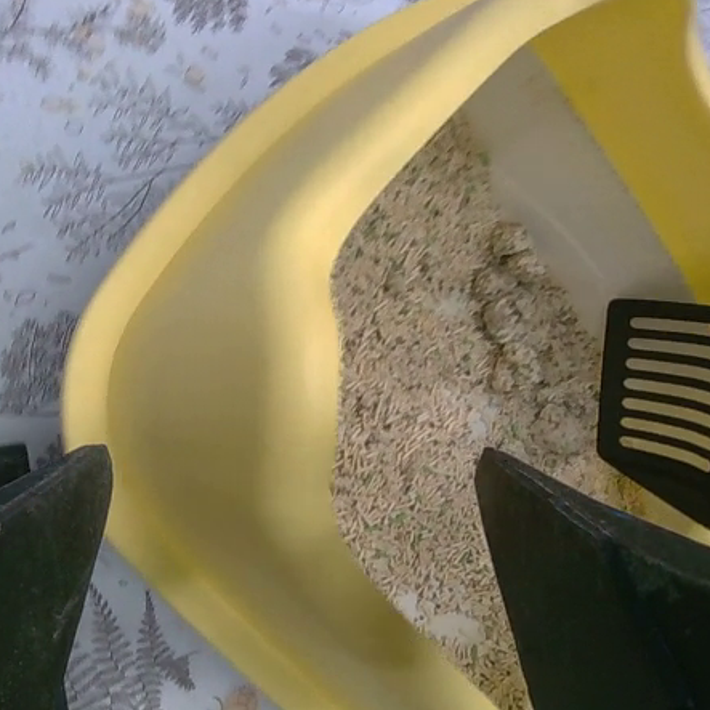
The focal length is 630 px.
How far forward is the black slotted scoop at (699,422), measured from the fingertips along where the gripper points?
Around 9.6cm to go.

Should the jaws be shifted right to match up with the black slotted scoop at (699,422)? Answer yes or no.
yes

